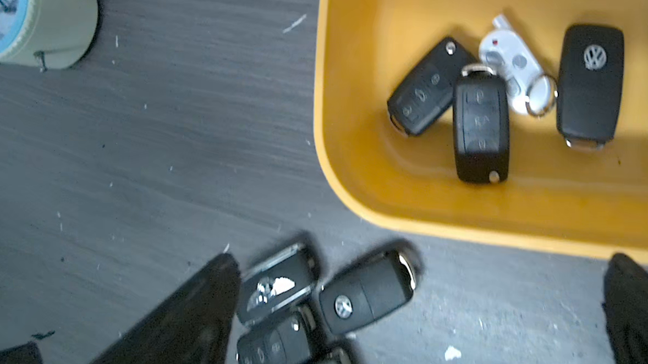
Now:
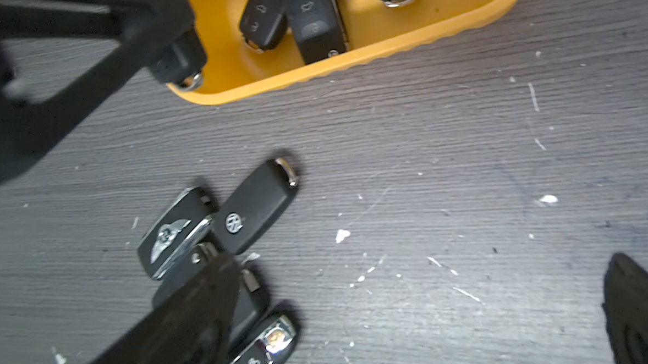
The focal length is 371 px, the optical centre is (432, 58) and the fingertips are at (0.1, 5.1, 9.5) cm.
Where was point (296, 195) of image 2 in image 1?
[413, 296]
